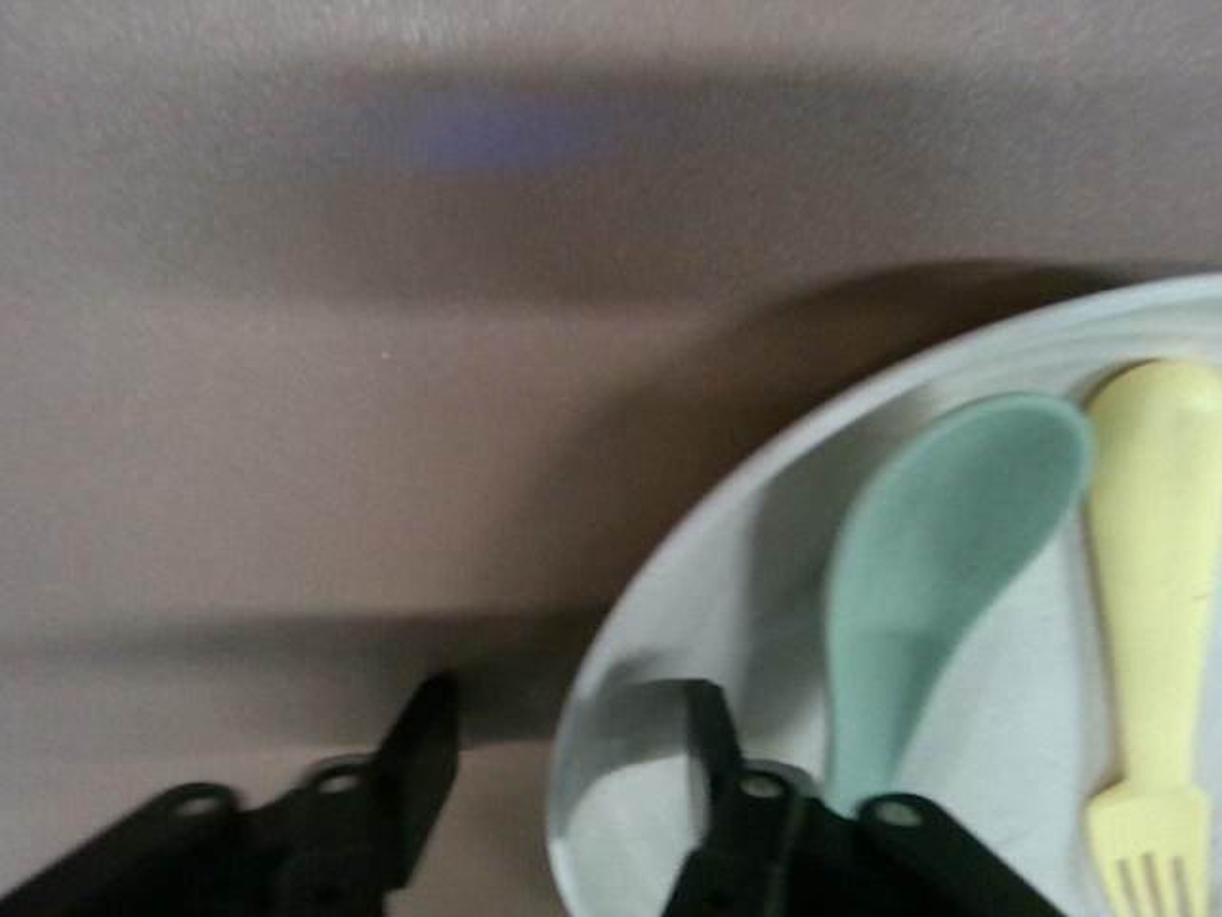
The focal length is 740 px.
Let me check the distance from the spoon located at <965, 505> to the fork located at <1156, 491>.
Approx. 4.2 centimeters.
